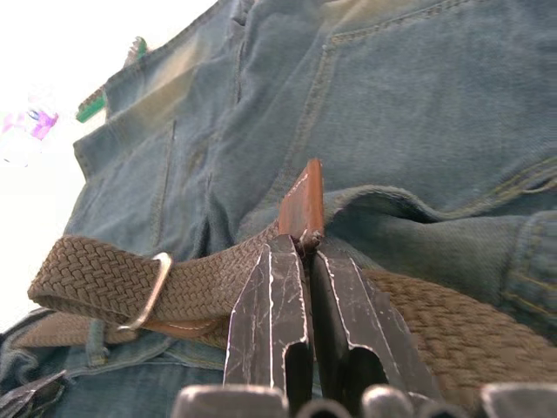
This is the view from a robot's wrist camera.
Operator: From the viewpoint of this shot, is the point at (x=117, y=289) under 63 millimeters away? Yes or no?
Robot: no
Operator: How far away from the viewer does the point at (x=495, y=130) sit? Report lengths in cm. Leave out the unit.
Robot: 14.5
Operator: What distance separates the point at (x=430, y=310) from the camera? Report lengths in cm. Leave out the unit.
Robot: 9.3
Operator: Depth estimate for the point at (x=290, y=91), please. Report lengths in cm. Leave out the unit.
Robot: 24.1
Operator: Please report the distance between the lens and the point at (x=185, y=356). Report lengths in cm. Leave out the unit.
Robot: 17.4
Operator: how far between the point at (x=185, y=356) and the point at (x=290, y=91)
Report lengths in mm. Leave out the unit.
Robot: 180
